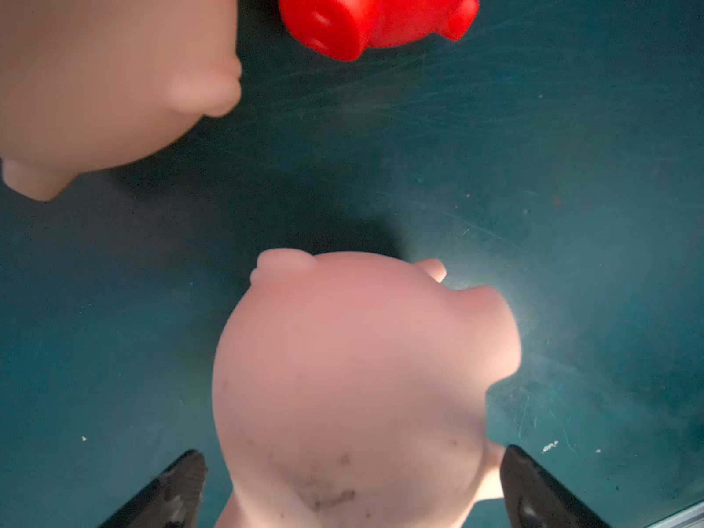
vertical distance from gripper axis to the red piggy bank at pixel <335, 26> (gripper frame)?
(a) up: 11.1 centimetres
(b) down: 11.1 centimetres
=> a
Tell me the up/down offset of the peach piggy bank at pixel <359, 360> relative to the end effector's line of sight in the wrist image.
(a) up: 3.1 centimetres
(b) down: 3.1 centimetres
=> a
L/R offset to the peach piggy bank at pixel <359, 360> from the tips?
=> Right: 0.2 centimetres.
How much farther forward along the approach axis is the red piggy bank at pixel <335, 26> than the fingertips?
(a) 5.4 centimetres
(b) 11.7 centimetres
=> a
